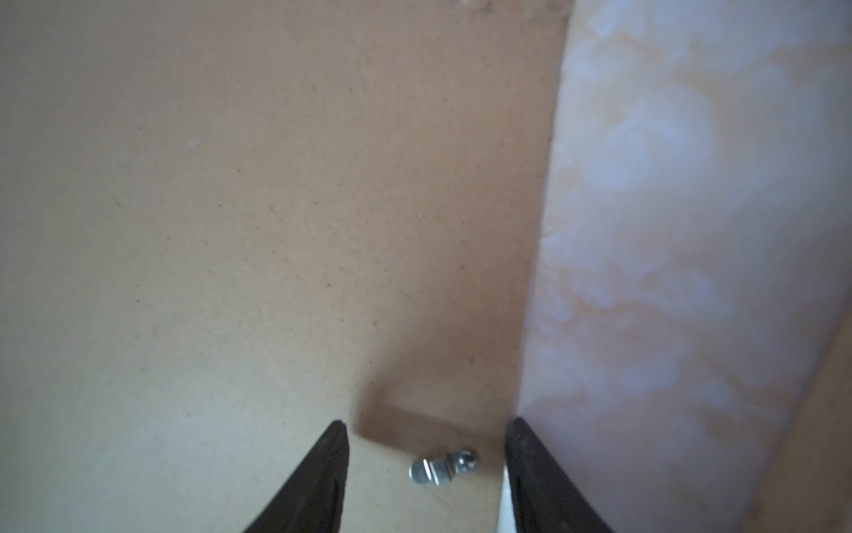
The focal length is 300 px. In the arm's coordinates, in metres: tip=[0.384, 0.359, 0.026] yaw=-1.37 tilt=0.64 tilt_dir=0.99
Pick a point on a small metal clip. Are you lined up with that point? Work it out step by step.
Small metal clip: pixel (442, 463)
Spot straight below the gripper: (424, 432)
Gap right in the picture ~ 0.005 m
Gap up in the picture ~ -0.009 m
Picture right, in the arm's axes = (cos(yaw), sin(yaw)) = (cos(-1.37), sin(-1.37)) = (0.199, -0.980)
Picture up, in the arm's axes = (-sin(yaw), cos(yaw)) = (0.980, 0.199)
Move = gap right * picture right + gap up * picture up = 0.005 * (0.199, -0.980) + (-0.009) * (0.980, 0.199) = (-0.008, -0.007) m
Goal = tip + move = (0.384, 0.359) + (-0.008, -0.007) = (0.376, 0.352) m
Distance to move = sqrt((-0.008)**2 + (-0.007)**2) = 0.011 m
Lined up (within 0.02 m)? 0.011 < 0.02, so yes
